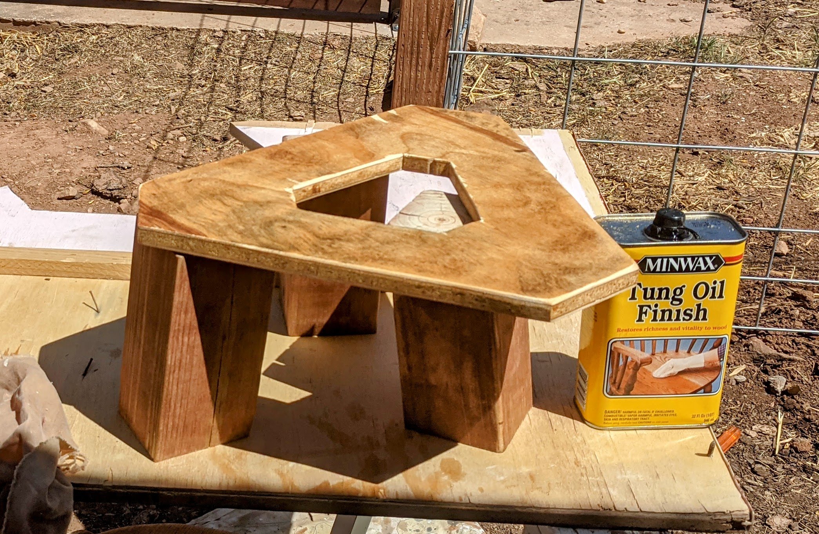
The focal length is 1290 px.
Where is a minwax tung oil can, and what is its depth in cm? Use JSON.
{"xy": [663, 323], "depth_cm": 92.7}
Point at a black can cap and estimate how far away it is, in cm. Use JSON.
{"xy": [669, 226], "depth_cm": 90.8}
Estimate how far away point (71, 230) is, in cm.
122.3
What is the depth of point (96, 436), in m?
0.94
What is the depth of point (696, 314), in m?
0.93
